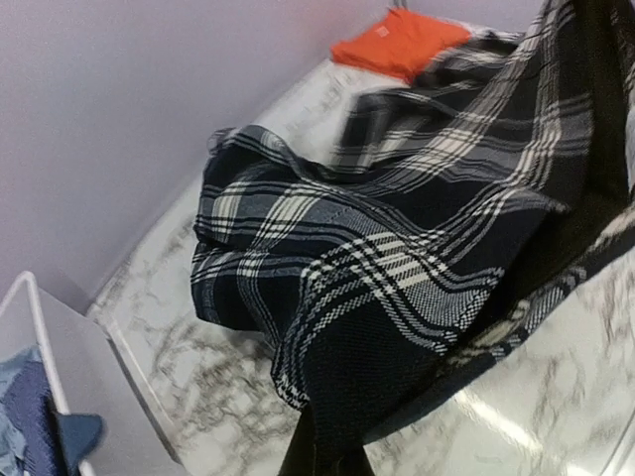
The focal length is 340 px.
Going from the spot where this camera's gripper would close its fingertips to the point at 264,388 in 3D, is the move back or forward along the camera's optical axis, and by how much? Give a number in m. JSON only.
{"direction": "forward", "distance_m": 0.256}

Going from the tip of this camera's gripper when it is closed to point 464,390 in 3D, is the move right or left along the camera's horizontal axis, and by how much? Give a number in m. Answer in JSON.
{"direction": "right", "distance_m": 0.139}

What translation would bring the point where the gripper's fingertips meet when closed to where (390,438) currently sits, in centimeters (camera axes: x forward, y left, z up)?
(19.5, -6.5, -13.8)

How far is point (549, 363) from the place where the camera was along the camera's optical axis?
273 millimetres

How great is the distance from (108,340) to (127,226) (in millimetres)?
199

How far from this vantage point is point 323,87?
58.1cm

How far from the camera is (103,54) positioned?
0.349 meters

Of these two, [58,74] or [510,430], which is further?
[58,74]

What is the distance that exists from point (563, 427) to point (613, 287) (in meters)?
0.168

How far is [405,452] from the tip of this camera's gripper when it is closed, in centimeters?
25.0

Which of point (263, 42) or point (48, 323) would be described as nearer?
point (48, 323)

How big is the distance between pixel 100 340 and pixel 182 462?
0.692ft

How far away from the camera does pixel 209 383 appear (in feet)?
1.210

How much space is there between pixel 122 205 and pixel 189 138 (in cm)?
16.3

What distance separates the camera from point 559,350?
0.275 m

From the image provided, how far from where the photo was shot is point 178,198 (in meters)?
0.547

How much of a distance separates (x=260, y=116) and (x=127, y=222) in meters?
0.311

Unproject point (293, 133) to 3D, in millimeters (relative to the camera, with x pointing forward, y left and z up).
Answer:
(539, 51, 187)

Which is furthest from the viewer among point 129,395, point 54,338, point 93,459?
point 129,395

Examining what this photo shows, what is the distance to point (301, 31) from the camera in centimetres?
57.0

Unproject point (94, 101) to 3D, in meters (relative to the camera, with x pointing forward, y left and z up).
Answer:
(0.376, 0.332, 0.207)

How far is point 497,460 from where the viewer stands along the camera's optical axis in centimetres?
24.5

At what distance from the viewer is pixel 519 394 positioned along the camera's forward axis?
0.270 m

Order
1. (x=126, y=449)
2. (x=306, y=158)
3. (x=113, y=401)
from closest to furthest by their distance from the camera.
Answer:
(x=126, y=449)
(x=113, y=401)
(x=306, y=158)

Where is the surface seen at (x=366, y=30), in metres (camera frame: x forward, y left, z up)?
(0.626, -0.094, 0.469)

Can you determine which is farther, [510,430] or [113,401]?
[113,401]

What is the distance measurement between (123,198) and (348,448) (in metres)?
0.556
